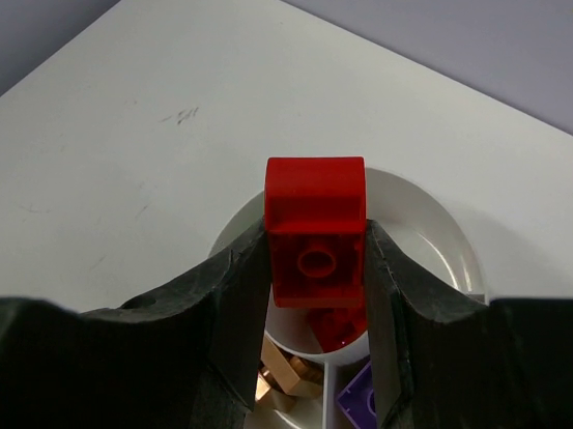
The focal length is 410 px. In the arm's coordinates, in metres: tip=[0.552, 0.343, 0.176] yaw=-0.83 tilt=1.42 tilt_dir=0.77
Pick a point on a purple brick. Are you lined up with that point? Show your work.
Purple brick: at (356, 403)
Spot straight below the gripper: (317, 228)
Offset right in the image ≈ 0.001 m
Offset up in the image ≈ -0.054 m
Image right, in the arm's axes = (cos(yaw), sin(yaw)) = (cos(-0.83), sin(-0.83)) = (0.675, -0.738)
Image up, in the arm's axes = (-sin(yaw), cos(yaw)) = (0.738, 0.675)
Move = offset right * image right + offset up * image up = 0.001 * (0.675, -0.738) + (-0.054) * (0.738, 0.675) = (-0.039, -0.037) m
New position = tip + move = (0.552, 0.343) + (-0.039, -0.037) = (0.513, 0.306) m
Length of the move = sqrt((-0.039)^2 + (-0.037)^2) = 0.054 m
Lined up (within 0.02 m)? 0.054 >= 0.02, so no
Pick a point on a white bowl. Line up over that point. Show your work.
White bowl: at (432, 232)
Spot straight below the gripper: (317, 228)
Offset right in the image ≈ 0.046 m
Offset up in the image ≈ 0.038 m
Image right, in the arm's axes = (cos(yaw), sin(yaw)) = (cos(-0.83), sin(-0.83)) = (0.675, -0.738)
Image up, in the arm's axes = (-sin(yaw), cos(yaw)) = (0.738, 0.675)
Move = offset right * image right + offset up * image up = 0.046 * (0.675, -0.738) + 0.038 * (0.738, 0.675) = (0.059, -0.008) m
New position = tip + move = (0.552, 0.343) + (0.059, -0.008) = (0.611, 0.335) m
Length of the move = sqrt(0.059^2 + (-0.008)^2) = 0.060 m
Already lined up (within 0.02 m)? 0.060 >= 0.02, so no
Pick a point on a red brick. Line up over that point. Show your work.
Red brick: at (314, 227)
Spot straight below the gripper: (317, 228)
Offset right in the image ≈ 0.005 m
Offset up in the image ≈ -0.010 m
Image right, in the arm's axes = (cos(yaw), sin(yaw)) = (cos(-0.83), sin(-0.83)) = (0.675, -0.738)
Image up, in the arm's axes = (-sin(yaw), cos(yaw)) = (0.738, 0.675)
Move = offset right * image right + offset up * image up = 0.005 * (0.675, -0.738) + (-0.010) * (0.738, 0.675) = (-0.004, -0.010) m
New position = tip + move = (0.552, 0.343) + (-0.004, -0.010) = (0.548, 0.333) m
Length of the move = sqrt((-0.004)^2 + (-0.010)^2) = 0.011 m
Already lined up (within 0.02 m)? 0.011 < 0.02, so yes
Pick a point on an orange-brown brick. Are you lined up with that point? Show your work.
Orange-brown brick: at (289, 377)
Spot straight below the gripper: (317, 228)
Offset right in the image ≈ -0.029 m
Offset up in the image ≈ -0.044 m
Image right, in the arm's axes = (cos(yaw), sin(yaw)) = (cos(-0.83), sin(-0.83)) = (0.675, -0.738)
Image up, in the arm's axes = (-sin(yaw), cos(yaw)) = (0.738, 0.675)
Move = offset right * image right + offset up * image up = -0.029 * (0.675, -0.738) + (-0.044) * (0.738, 0.675) = (-0.052, -0.008) m
New position = tip + move = (0.552, 0.343) + (-0.052, -0.008) = (0.500, 0.335) m
Length of the move = sqrt((-0.052)^2 + (-0.008)^2) = 0.053 m
Lined up (within 0.02 m)? 0.053 >= 0.02, so no
